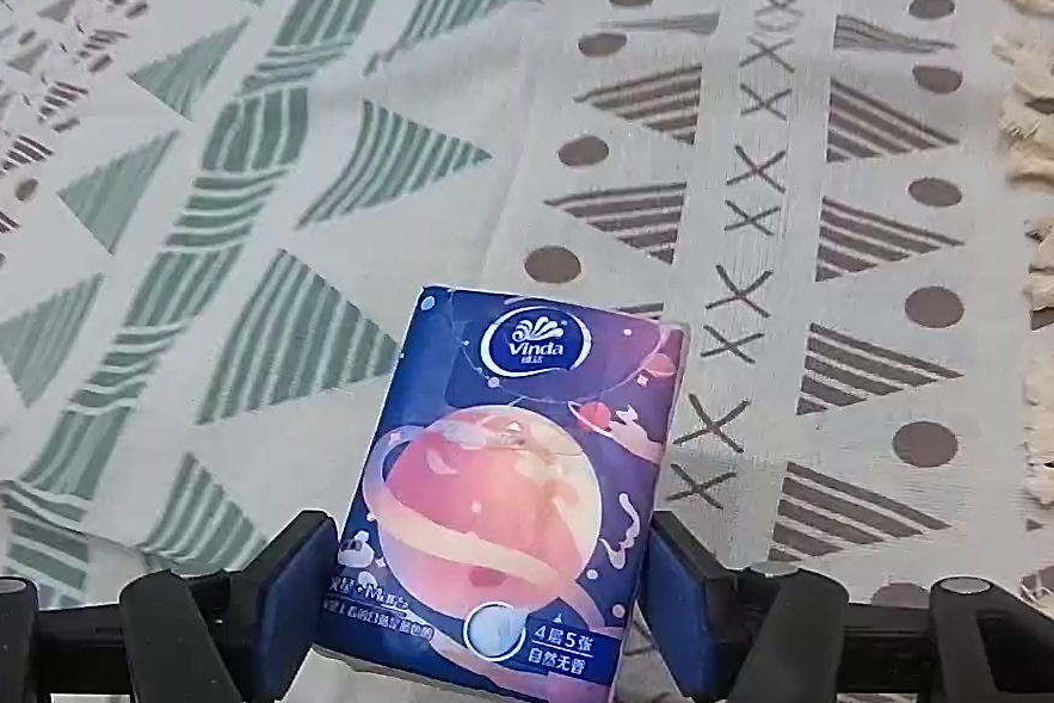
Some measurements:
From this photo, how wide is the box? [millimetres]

43 mm.

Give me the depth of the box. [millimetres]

121 mm.

